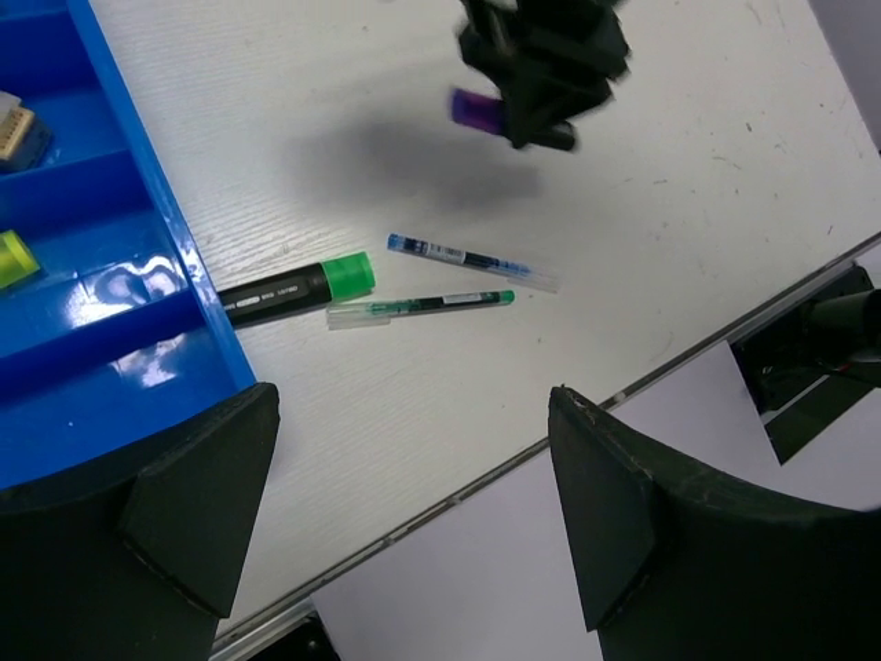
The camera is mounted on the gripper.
Can I get the width of the green cap at pixel (x=350, y=274)?
[A] 3.2 cm [B] 1.5 cm [C] 7.0 cm [D] 15.4 cm
Answer: [A]
Which one is less deep in the scene, the blue tray or the green-ended marker at pixel (x=350, y=316)?
[A] the green-ended marker [B] the blue tray
Answer: [B]
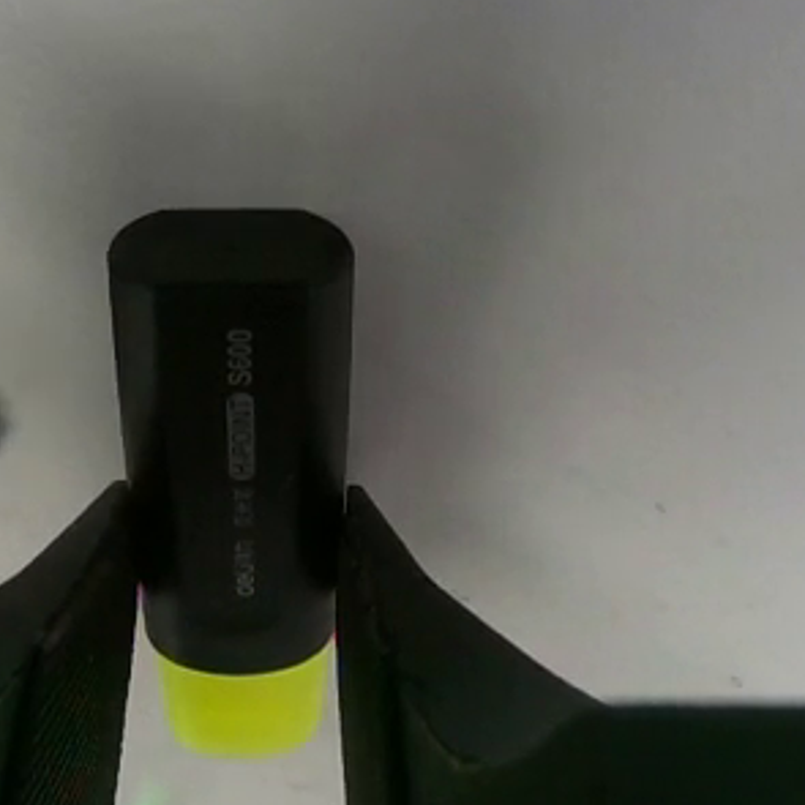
Can I get the width of the yellow-ended marker at pixel (x=233, y=301)?
[A] 5.0 cm [B] 2.5 cm [C] 1.2 cm [D] 0.6 cm
Answer: [B]
